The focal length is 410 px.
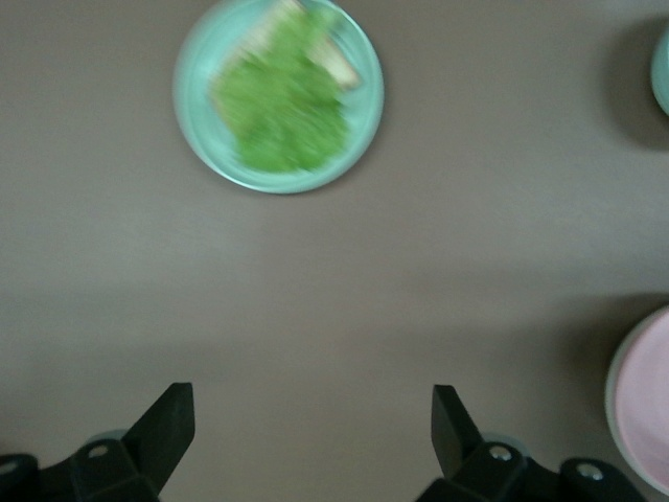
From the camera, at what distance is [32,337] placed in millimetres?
430

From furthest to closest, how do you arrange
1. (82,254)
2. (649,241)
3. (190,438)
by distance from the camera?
(82,254) → (649,241) → (190,438)

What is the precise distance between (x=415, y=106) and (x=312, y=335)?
0.25 m

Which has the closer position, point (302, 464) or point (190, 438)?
point (190, 438)

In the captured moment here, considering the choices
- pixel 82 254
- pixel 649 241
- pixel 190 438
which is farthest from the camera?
pixel 82 254

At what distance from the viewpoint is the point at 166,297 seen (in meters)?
0.42

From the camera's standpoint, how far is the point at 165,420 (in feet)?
0.42

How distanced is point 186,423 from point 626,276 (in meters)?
0.43

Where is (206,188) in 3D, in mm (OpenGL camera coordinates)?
(-136, 69, -418)

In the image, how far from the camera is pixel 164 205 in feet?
1.38

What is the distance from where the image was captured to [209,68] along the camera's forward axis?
1.328 feet

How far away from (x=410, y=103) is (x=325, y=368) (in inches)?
11.10

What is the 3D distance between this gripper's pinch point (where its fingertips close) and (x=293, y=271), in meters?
0.26

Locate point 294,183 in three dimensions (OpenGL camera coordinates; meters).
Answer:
(-0.043, 0.071, -0.401)

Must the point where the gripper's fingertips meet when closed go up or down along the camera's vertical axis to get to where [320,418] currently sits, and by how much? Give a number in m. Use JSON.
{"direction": "down", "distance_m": 0.105}

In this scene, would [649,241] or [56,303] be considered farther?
[56,303]

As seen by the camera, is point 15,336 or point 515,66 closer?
point 515,66

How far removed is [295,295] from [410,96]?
0.23m

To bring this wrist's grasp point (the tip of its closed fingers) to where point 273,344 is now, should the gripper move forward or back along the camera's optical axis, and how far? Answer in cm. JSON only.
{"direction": "forward", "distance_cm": 25.2}

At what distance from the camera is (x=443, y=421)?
132 mm

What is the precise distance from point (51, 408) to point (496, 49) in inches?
23.39

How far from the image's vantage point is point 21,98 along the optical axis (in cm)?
42.5

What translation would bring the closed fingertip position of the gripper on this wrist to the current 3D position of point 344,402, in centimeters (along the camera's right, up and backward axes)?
(1.7, -8.8, -25.0)

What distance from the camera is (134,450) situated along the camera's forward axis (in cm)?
11.3

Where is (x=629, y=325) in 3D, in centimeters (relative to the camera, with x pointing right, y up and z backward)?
(29.1, -7.0, -39.9)

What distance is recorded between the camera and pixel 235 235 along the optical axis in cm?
41.7

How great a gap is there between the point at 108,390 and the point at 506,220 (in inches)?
17.71
